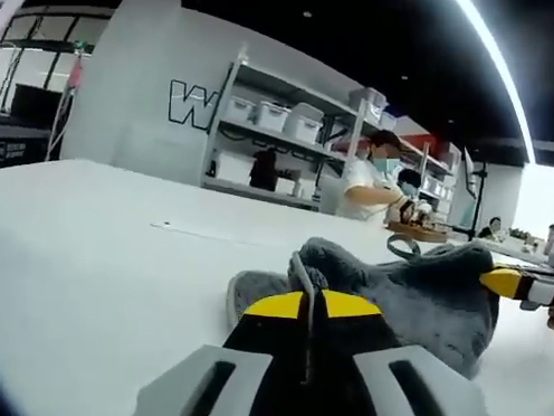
The additional distance from the camera to point (283, 72), beyond point (420, 208), is 1.40 m.
The additional distance from the camera to point (340, 136), beyond point (164, 114), is 0.94 m.
The additional distance from the camera to point (172, 79), beyond point (166, 158), is 1.14 m.
The distance of point (283, 72) from point (340, 136) is about 1.23 m.
